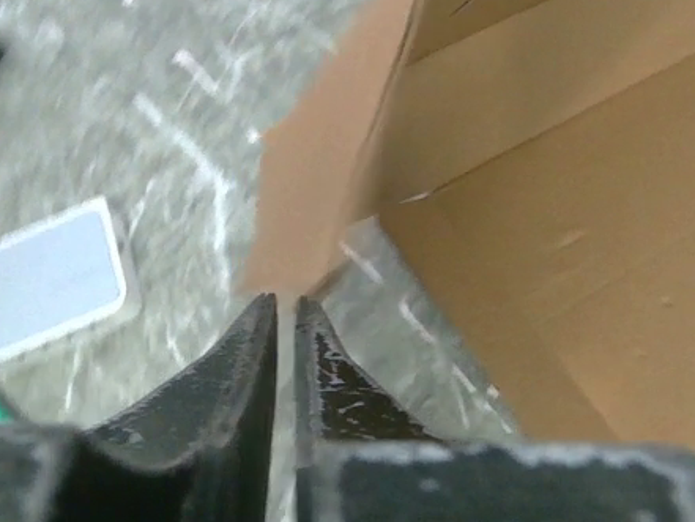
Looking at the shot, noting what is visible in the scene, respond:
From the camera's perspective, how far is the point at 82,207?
383 mm

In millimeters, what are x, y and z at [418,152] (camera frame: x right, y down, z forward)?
(32, -49, 307)

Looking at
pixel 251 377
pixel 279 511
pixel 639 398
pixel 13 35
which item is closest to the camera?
pixel 279 511

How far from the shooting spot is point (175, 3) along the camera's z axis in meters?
0.454

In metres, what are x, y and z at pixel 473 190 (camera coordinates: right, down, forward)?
(0.059, -0.033, 0.321)

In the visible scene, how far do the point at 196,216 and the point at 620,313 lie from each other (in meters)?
0.232

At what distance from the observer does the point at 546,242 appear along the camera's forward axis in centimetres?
31.2

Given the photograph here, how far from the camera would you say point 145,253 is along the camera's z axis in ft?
1.282

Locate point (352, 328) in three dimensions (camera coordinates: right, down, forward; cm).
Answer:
(0.2, 3.5, 35.6)

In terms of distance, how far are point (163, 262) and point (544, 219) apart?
8.25 inches

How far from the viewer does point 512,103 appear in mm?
313

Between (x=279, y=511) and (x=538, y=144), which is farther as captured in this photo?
(x=538, y=144)

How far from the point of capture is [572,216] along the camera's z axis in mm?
316

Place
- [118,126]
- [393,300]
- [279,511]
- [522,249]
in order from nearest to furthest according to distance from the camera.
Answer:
[279,511] < [522,249] < [393,300] < [118,126]

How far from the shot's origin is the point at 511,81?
1.005 feet

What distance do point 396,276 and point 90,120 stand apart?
228mm

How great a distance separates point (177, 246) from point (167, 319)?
0.141 feet

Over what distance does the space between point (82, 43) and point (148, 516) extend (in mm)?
479

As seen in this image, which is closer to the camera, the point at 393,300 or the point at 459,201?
the point at 459,201

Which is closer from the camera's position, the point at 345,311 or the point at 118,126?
the point at 345,311

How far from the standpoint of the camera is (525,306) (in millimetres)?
302

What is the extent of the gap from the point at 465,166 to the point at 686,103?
0.115m

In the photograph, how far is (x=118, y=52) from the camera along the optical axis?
44.8 cm
